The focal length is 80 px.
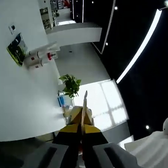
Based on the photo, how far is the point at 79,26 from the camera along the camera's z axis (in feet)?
7.573

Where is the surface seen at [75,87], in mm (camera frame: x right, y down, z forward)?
(-130, 49, 1225)

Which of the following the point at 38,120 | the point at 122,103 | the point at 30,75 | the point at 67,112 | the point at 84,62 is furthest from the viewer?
the point at 84,62

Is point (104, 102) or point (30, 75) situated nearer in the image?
point (30, 75)

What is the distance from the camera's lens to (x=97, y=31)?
253.3 cm

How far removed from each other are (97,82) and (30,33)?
268.6cm

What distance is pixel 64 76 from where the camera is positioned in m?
1.255

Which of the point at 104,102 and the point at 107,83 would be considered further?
the point at 107,83

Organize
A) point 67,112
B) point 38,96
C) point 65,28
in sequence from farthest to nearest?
point 65,28
point 67,112
point 38,96

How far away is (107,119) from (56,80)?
6.831 ft

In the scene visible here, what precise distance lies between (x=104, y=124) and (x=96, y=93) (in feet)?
3.527

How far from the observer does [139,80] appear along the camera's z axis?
6.617 feet

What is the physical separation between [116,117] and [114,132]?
52.3 centimetres

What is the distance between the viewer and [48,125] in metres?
0.396

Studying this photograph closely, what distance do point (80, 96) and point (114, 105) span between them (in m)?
1.249

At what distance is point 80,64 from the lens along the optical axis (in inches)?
122.86

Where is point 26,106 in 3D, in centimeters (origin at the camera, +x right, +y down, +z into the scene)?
(-22.7, 8.7, 24.1)

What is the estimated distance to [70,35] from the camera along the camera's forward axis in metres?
2.413

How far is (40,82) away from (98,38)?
3109 mm

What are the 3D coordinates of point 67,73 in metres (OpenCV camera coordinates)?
(-0.603, -0.386, 2.891)

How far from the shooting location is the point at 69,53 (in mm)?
3316

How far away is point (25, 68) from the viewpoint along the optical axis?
293mm

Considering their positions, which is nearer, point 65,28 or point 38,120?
point 38,120
